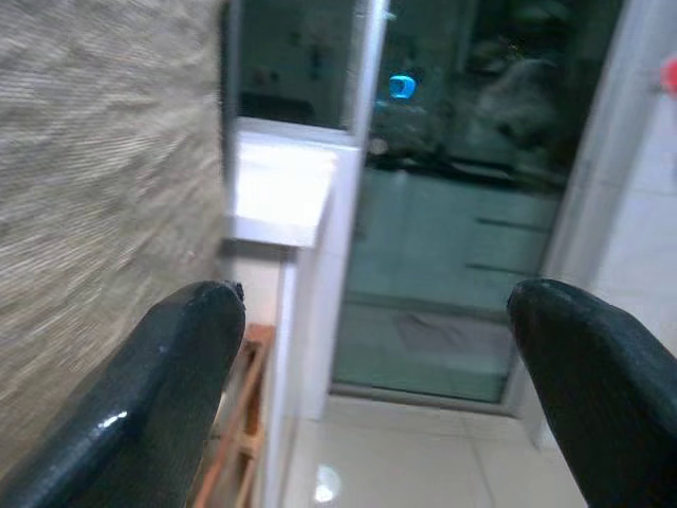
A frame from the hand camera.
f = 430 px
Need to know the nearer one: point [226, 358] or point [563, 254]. Point [226, 358].
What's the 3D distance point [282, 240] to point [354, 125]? 22.5 inches.
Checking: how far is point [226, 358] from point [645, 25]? 47.8 inches.
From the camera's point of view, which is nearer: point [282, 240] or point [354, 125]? Point [282, 240].
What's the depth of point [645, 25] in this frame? 37.3 inches.
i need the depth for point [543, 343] 3.5 inches.
